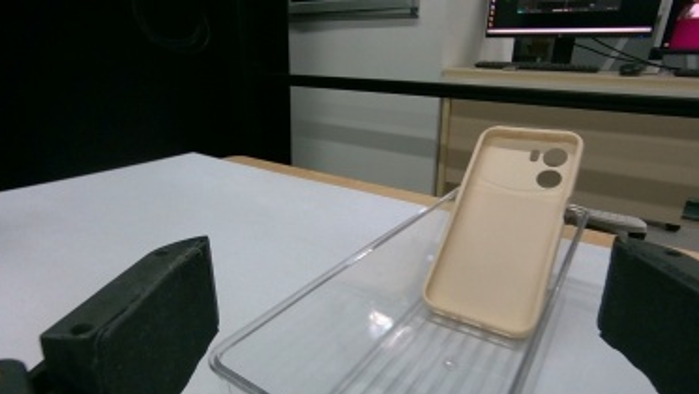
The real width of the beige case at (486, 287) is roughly 3.0in.
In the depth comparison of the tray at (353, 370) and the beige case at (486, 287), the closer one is the tray.
